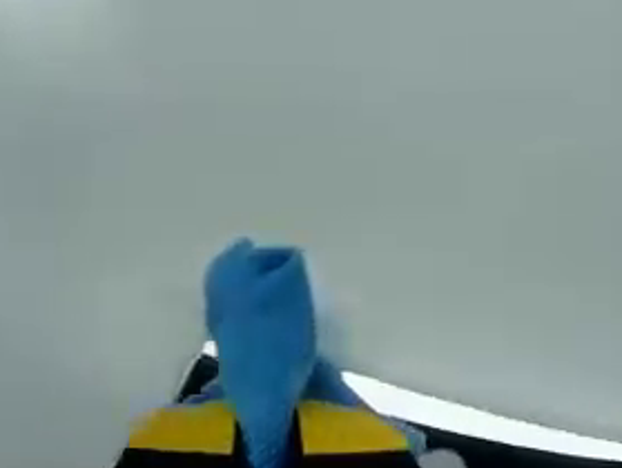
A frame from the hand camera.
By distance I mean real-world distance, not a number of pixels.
- Between the spot at pixel <471, 183> and the spot at pixel <30, 45>, how far is it? Tell me briefly.
- Approximately 33.8 cm.
- At what distance from the camera does the spot at pixel <471, 183> appear? Answer in a sentence.
- I'd estimate 17.1 cm.
- Distance of the spot at pixel <30, 45> from the lens? Answer in a sentence.
- It's about 30.4 cm away.
- Distance of the spot at pixel <429, 297> from the lens? Tell me briefly.
- 15.3 cm from the camera.
